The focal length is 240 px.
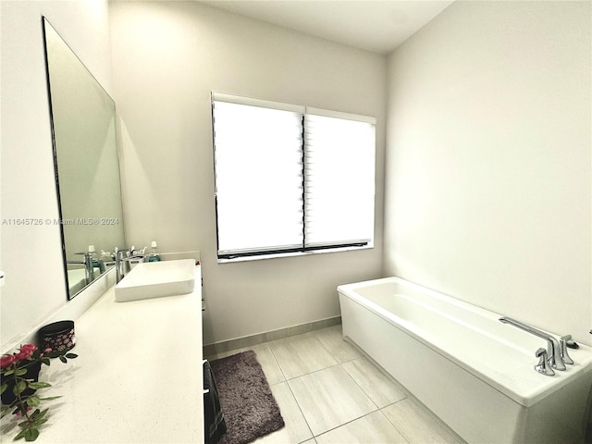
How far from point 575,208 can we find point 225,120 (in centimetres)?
251

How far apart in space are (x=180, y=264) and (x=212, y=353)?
960 mm

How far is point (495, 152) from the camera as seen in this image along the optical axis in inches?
68.6

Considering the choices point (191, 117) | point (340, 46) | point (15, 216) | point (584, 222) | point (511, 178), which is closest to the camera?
point (15, 216)

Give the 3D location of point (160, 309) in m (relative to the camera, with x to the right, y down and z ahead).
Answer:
(-0.71, 0.46, 1.24)

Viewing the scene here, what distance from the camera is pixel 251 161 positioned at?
220 centimetres

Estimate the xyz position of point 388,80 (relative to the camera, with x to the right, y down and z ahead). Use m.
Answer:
(1.05, -1.61, 2.67)

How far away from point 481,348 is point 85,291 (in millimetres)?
2631

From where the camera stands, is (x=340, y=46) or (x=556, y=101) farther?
(x=340, y=46)

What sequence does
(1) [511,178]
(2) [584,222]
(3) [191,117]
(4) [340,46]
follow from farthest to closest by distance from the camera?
1. (4) [340,46]
2. (3) [191,117]
3. (1) [511,178]
4. (2) [584,222]

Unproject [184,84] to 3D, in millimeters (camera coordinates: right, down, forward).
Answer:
(-919, -1133, 1947)

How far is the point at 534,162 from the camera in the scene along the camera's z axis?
5.05 ft

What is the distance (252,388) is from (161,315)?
1.03 m

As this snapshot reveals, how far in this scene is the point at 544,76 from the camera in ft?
4.84

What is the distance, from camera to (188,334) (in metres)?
1.01

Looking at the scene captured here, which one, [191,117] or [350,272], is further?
[350,272]

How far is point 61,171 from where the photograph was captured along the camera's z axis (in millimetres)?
1145

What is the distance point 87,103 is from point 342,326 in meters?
2.67

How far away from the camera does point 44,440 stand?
567 mm

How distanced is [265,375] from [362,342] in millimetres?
884

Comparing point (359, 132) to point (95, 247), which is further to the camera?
point (359, 132)

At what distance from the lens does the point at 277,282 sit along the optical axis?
2375 mm

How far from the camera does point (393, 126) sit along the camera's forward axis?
265 centimetres
